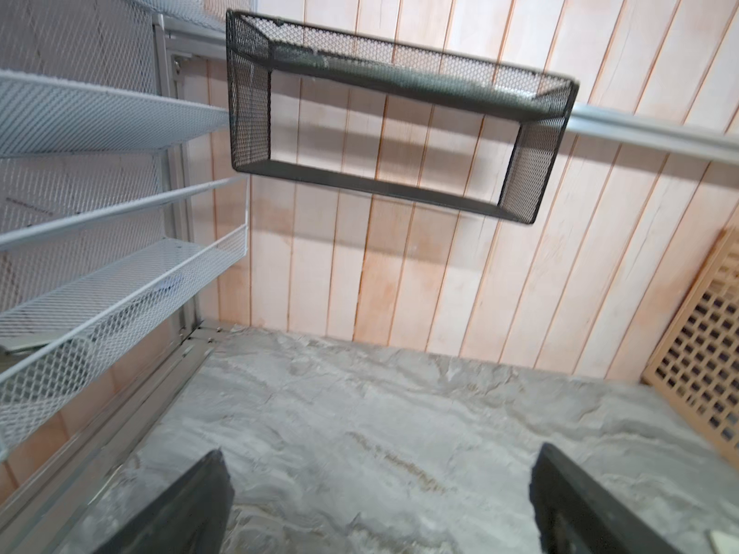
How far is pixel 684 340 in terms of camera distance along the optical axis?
1.606 ft

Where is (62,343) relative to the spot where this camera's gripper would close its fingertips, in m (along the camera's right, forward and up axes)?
(-0.210, 0.121, 0.010)

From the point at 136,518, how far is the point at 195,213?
49.8 centimetres

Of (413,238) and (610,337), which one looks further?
(610,337)

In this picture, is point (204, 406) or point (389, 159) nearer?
point (204, 406)

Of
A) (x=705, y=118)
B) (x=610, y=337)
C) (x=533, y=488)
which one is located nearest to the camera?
(x=533, y=488)

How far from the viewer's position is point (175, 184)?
1.411 feet

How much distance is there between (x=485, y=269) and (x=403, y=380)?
21.4 cm

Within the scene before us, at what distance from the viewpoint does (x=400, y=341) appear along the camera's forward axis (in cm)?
55.0

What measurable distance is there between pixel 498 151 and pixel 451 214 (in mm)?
103

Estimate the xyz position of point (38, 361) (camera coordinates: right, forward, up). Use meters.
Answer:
(-0.207, 0.200, -0.050)

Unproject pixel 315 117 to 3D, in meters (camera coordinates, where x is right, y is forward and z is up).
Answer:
(-0.075, 0.437, 0.207)

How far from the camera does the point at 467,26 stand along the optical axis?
38.7 centimetres

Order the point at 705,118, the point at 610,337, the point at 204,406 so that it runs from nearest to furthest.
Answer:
the point at 204,406, the point at 705,118, the point at 610,337

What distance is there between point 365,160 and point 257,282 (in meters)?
0.260

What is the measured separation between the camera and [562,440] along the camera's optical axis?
39.0 cm

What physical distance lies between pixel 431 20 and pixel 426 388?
0.452 meters

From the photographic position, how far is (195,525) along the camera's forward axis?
3.05 inches

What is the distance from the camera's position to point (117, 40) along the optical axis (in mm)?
323

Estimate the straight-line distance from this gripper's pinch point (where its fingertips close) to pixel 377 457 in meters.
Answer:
0.280

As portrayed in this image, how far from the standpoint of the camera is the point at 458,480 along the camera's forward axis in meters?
0.327

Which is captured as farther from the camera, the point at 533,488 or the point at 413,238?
the point at 413,238

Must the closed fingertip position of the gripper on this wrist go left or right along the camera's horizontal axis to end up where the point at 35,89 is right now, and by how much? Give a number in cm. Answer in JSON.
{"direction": "left", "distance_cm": 18.7}

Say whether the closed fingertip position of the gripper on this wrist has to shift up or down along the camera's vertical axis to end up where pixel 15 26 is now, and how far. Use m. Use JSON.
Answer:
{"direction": "up", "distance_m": 0.220}

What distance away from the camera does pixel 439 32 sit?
1.282ft

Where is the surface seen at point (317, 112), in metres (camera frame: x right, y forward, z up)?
(-0.071, 0.435, 0.212)

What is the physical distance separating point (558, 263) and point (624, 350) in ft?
0.708
